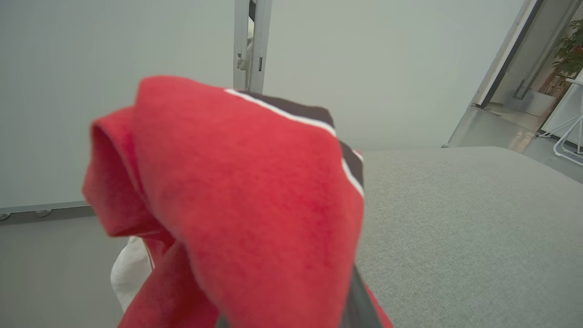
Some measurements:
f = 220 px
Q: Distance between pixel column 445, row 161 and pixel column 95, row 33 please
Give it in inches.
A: 35.1 in
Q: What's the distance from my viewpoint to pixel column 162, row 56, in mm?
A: 523 mm
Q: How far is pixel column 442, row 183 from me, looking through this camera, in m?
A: 0.473 m
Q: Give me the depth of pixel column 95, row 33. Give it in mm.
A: 455 mm
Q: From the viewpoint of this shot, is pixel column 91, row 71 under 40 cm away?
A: no
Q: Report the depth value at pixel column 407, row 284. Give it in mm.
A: 248 mm
